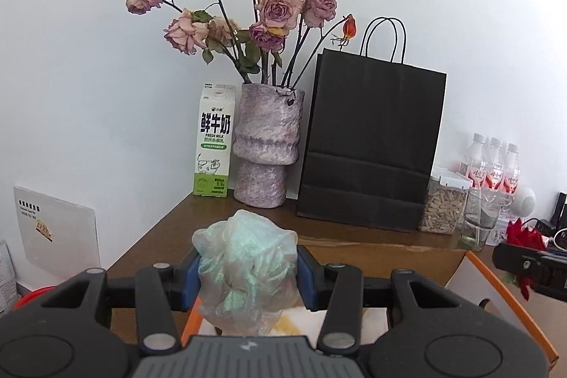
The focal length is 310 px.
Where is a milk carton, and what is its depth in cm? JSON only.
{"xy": [217, 101], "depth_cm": 61.2}
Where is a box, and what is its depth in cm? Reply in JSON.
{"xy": [458, 271], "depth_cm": 34.6}
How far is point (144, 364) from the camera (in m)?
0.050
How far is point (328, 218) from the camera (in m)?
0.604
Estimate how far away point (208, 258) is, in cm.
12.8
